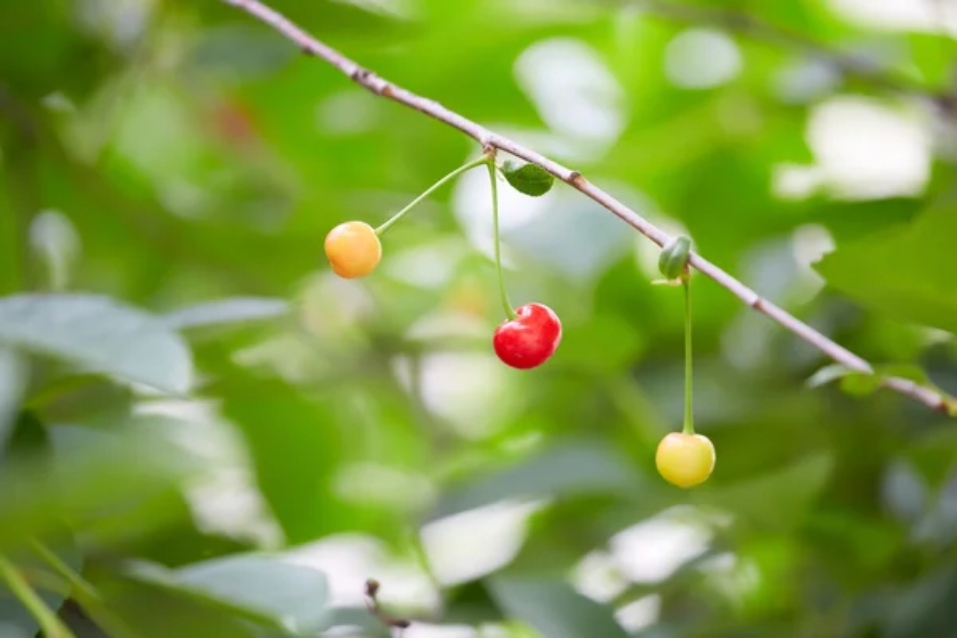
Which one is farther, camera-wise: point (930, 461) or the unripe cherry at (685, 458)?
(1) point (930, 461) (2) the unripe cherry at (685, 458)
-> 1
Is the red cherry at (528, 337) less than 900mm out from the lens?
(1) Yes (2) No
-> 1
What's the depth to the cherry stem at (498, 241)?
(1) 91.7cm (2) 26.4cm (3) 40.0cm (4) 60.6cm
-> 3
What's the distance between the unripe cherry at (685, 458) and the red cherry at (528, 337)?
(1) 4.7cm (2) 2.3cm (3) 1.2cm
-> 1
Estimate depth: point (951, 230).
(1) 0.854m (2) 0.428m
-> 2
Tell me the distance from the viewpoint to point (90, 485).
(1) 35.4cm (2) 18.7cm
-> 1
